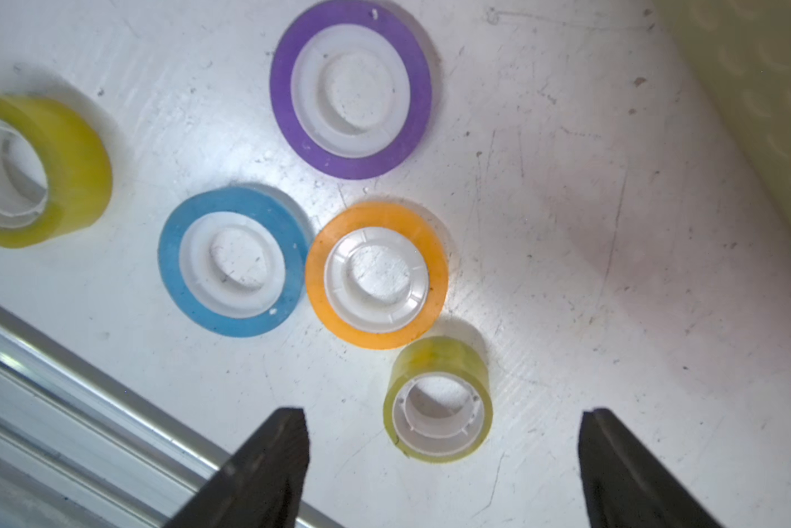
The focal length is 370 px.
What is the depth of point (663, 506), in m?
0.064
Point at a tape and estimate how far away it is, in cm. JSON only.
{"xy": [23, 166], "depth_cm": 13.9}
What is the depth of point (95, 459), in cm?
17.0
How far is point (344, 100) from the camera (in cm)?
13.8
